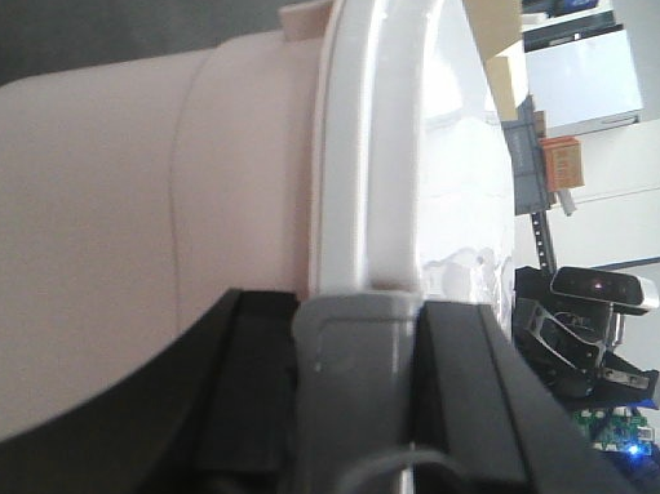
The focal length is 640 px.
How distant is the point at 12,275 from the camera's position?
6.38 inches

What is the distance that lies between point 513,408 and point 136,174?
0.10 meters

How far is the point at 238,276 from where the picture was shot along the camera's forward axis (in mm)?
134

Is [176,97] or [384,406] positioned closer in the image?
[384,406]

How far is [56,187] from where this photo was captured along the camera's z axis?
0.527ft

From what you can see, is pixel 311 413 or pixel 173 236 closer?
pixel 311 413

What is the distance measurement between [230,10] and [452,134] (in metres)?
0.46

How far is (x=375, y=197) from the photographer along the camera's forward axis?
4.46 inches

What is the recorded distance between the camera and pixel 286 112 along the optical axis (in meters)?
0.14

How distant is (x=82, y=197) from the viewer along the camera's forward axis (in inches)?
6.19

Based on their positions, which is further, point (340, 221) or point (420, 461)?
point (340, 221)

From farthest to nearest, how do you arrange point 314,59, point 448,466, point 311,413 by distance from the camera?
point 314,59
point 311,413
point 448,466

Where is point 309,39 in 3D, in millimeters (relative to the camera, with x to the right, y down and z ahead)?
(-5, -48, 145)

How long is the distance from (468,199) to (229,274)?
0.07m

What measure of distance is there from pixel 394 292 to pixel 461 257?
0.211 ft

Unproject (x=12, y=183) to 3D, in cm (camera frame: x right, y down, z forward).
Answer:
(-8.0, -1.6, 16.4)

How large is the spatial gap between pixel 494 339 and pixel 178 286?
73mm

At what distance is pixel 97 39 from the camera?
14.23 inches

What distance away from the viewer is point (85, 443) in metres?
0.07

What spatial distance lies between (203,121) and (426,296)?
0.222 feet

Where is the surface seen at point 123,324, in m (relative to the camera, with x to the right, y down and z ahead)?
(-0.048, 0.018, 0.151)

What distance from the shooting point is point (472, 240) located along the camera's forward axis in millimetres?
182

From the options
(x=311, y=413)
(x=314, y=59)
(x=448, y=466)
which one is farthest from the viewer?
(x=314, y=59)
